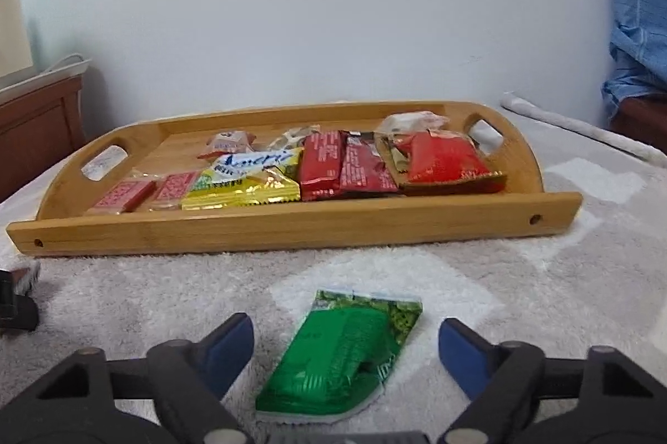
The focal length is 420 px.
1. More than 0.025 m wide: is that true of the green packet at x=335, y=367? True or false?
True
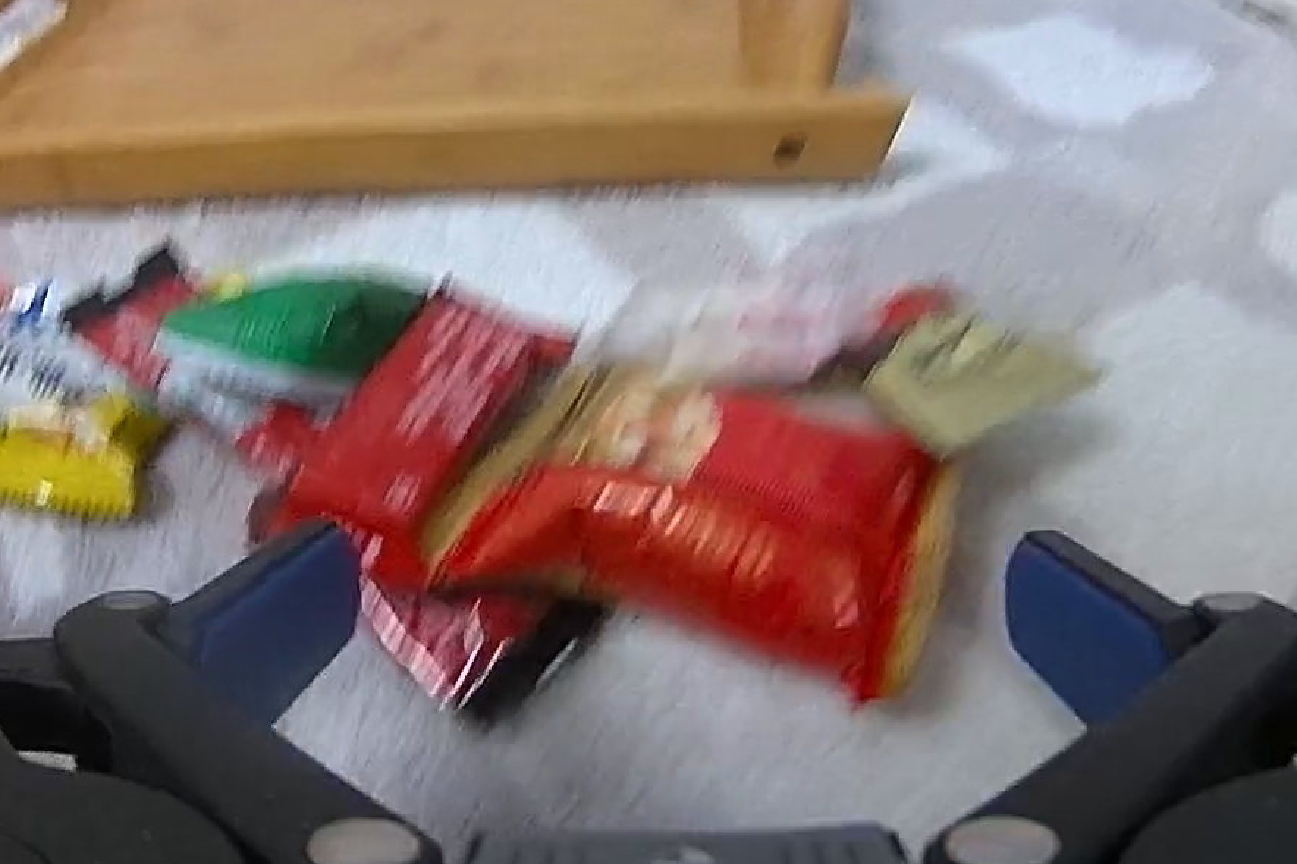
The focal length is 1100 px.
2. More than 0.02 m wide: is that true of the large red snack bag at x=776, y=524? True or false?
True
